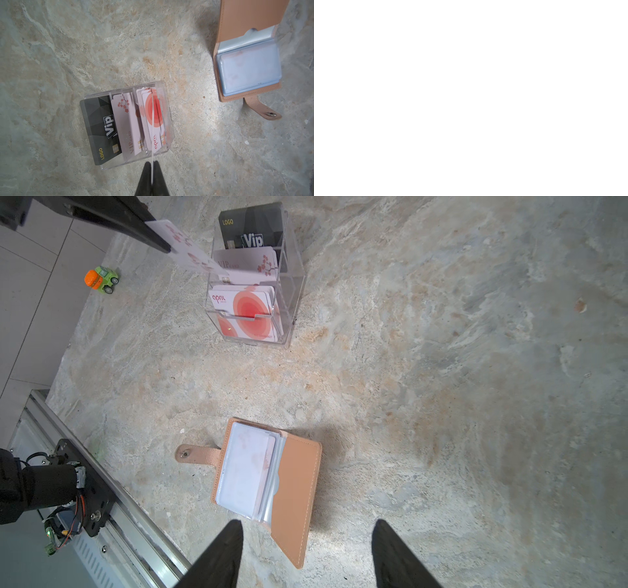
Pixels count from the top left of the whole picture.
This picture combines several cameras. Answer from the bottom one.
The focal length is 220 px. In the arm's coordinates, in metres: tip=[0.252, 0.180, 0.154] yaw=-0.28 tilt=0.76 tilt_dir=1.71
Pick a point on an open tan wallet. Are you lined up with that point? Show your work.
Open tan wallet: at (294, 487)
Going straight down, the gripper lands at: (356, 487)
Gap right in the image ≈ -0.054 m
Gap up in the image ≈ 0.001 m
Image right, in the arm's axes = (cos(yaw), sin(yaw)) = (cos(-0.28), sin(-0.28)) = (0.961, -0.276)
Image up, in the arm's axes = (-sin(yaw), cos(yaw)) = (0.276, 0.961)
Move = gap right × image right + gap up × image up = -0.054 × (0.961, -0.276) + 0.001 × (0.276, 0.961) = (-0.052, 0.016) m
New position = tip + move = (0.252, 0.180) + (-0.052, 0.016) = (0.200, 0.196) m
Distance to move = √((-0.052)² + 0.016²) = 0.054 m
Lined up (within 0.02 m)? 0.054 ≥ 0.02, so no
